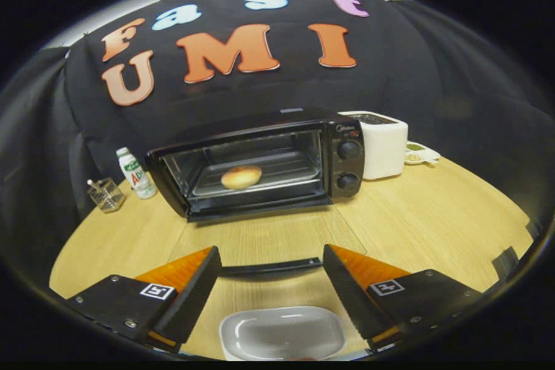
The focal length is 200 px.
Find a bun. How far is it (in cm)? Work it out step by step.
Location: (241, 176)
Endpoints: (221, 179), (260, 176)
Span in the image = sqrt((260 - 221)^2 + (179 - 176)^2) = 39 px
Real span: about 7.0 cm
Depth = focal length * real span / span in the image = 200 * 7.0 / 39 = 35.9 cm
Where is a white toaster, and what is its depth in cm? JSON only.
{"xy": [384, 130], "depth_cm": 34.6}
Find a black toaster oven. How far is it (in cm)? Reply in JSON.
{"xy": [321, 178], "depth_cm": 34.1}
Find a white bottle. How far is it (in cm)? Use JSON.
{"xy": [137, 176], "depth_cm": 48.2}
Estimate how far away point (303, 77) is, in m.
0.690
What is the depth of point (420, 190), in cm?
34.4
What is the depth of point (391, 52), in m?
0.589
